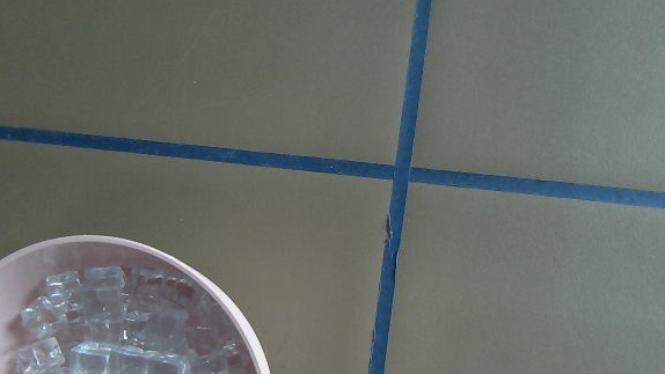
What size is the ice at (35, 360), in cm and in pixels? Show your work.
Actual size ≈ 2.9 cm
Endpoints: (18, 369), (60, 348)
Apparent size = √((60 - 18)² + (369 - 348)²) = 47 px
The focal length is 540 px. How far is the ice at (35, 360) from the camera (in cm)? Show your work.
Depth = focal length × actual size / apparent size = 540 × 2.9 / 47 = 33.3 cm
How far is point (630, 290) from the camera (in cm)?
34.0
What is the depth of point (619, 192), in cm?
34.2
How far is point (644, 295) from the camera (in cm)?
33.9
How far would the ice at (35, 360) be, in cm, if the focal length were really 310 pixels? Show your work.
Depth = focal length × actual size / apparent size = 310 × 2.9 / 47 = 19.1 cm
